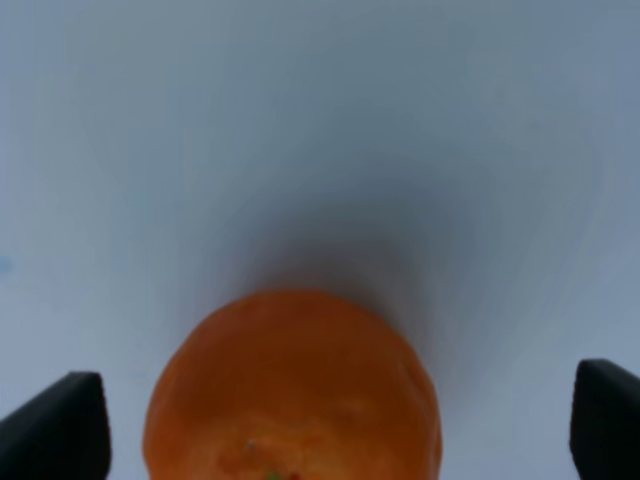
is it lined up with the tangerine within 0.9 inches or not
Write 1 for yes and 0 for no.
1
tcp to the tangerine along the approach axis, how far
That'd be 0.4 inches.
